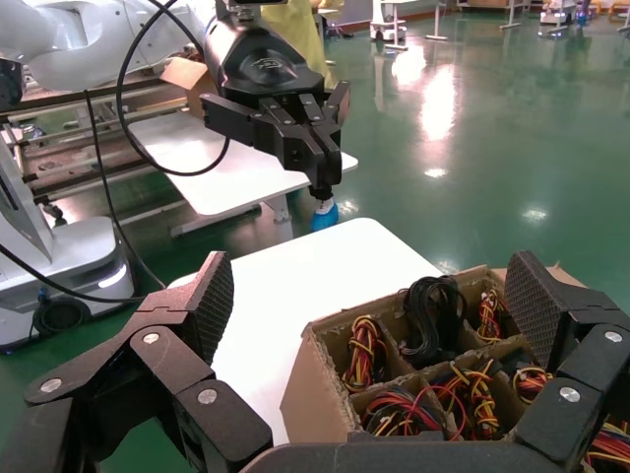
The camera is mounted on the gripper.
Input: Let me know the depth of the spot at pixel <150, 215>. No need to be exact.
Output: about 8 ft
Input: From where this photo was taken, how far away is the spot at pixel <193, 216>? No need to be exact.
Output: about 9 ft
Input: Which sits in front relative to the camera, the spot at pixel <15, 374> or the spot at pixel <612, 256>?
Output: the spot at pixel <15, 374>
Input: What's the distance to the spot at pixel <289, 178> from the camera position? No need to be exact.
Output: about 5 ft
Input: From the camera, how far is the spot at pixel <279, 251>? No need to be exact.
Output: about 4 ft
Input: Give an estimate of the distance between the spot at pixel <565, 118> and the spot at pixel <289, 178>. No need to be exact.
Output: about 10 ft
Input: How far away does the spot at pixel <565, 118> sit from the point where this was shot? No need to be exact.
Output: about 11 ft
